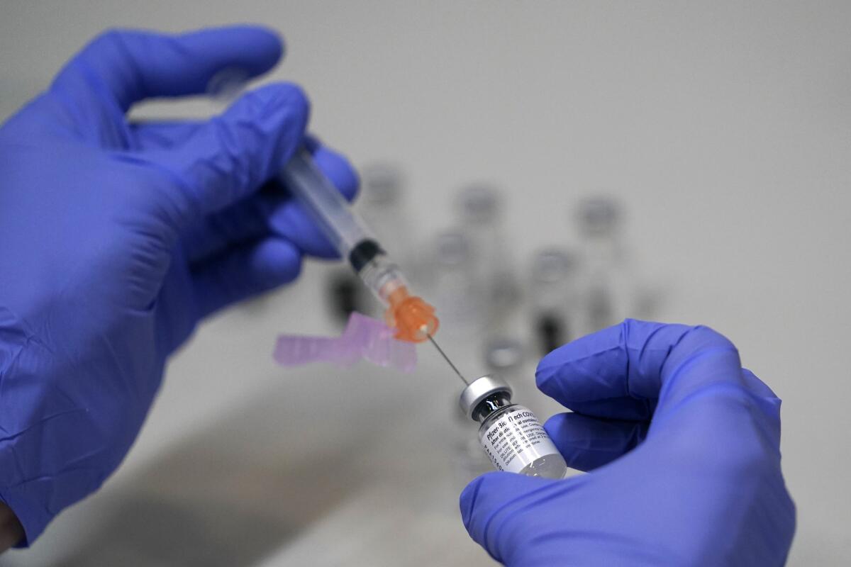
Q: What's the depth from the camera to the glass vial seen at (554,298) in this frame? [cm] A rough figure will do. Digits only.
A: 44
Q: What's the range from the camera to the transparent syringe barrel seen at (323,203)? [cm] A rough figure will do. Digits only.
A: 39
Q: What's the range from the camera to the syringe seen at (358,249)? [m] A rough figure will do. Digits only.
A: 0.38
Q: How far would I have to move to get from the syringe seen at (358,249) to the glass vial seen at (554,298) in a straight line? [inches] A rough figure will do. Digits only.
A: 3
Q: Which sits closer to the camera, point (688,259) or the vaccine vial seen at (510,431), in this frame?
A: vaccine vial seen at (510,431)
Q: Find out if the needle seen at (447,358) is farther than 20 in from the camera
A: no
